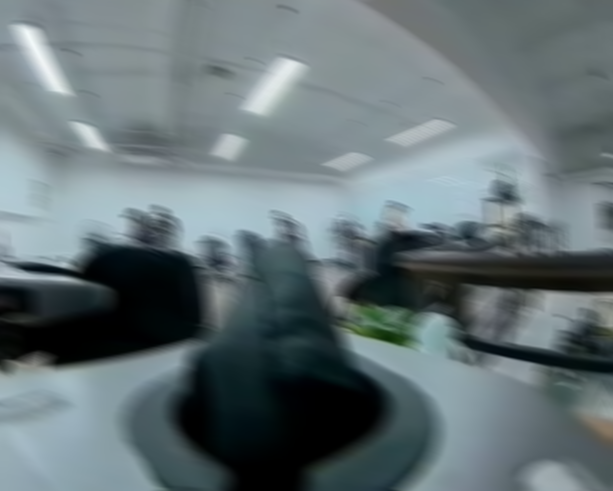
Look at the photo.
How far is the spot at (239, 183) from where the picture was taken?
About 19.0 ft from the camera.
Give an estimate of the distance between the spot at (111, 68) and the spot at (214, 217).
It comes to 12.9 ft.
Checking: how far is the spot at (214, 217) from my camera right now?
It's 18.5 ft away.
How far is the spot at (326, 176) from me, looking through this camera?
22.1 ft from the camera.
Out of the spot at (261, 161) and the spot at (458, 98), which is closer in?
The spot at (458, 98), by the look of it.
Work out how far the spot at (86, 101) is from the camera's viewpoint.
The camera is 8.7 ft from the spot at (86, 101).
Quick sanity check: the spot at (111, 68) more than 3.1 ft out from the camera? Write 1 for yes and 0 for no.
1
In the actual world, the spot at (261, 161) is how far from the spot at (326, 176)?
Roughly 6.5 ft in a straight line.
